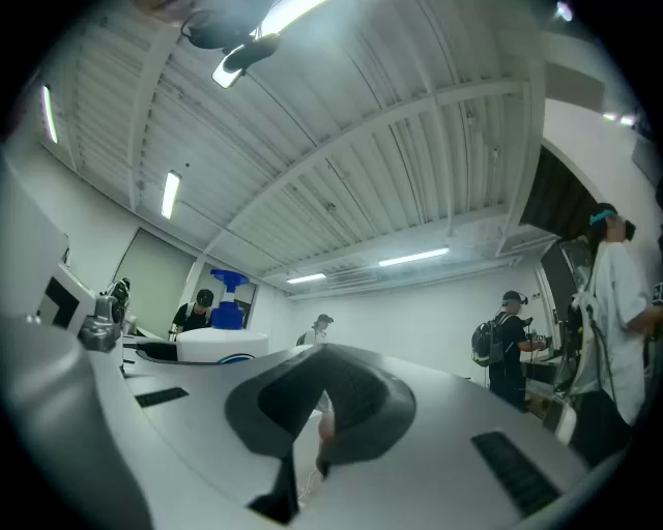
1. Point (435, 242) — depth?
Around 2.50 m.
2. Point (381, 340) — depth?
Around 3.29 m.
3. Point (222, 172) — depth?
Around 1.59 m.
